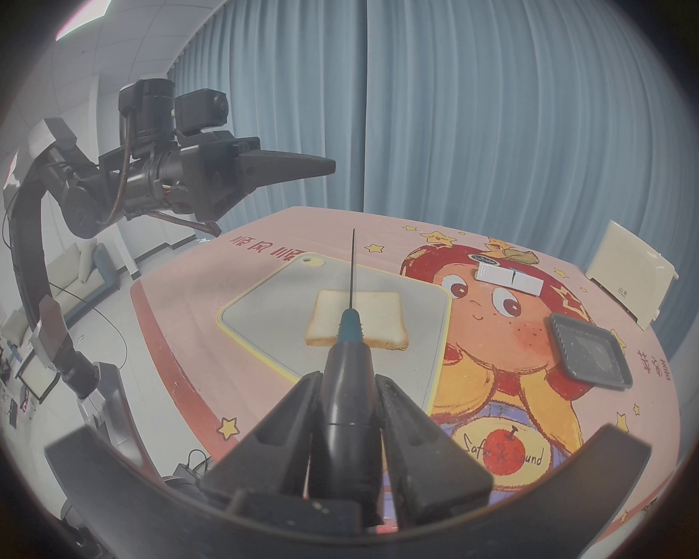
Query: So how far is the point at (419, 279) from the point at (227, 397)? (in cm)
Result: Best guess: 27.6 centimeters.
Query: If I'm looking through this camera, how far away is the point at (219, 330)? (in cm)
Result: 19.2 centimeters from the camera.
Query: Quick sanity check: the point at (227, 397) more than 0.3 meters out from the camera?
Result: No
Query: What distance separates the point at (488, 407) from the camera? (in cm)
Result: Its depth is about 11.9 centimeters.
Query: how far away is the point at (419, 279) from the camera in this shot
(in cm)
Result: Looks like 27.5 centimeters.
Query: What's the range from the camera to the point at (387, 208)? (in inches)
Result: Approximately 40.1 inches.
